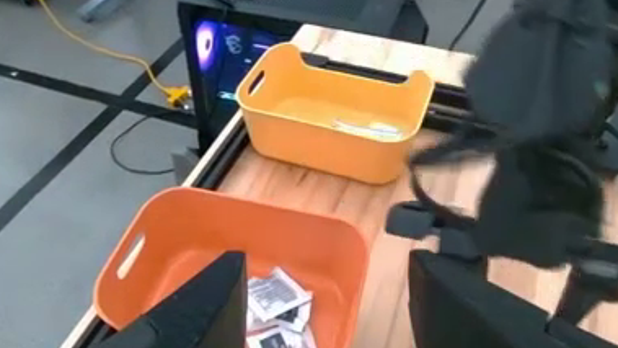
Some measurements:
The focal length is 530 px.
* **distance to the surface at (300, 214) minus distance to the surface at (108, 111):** -1.58 metres
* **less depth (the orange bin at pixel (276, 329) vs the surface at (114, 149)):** The orange bin at pixel (276, 329)
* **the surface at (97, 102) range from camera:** 2.08 metres
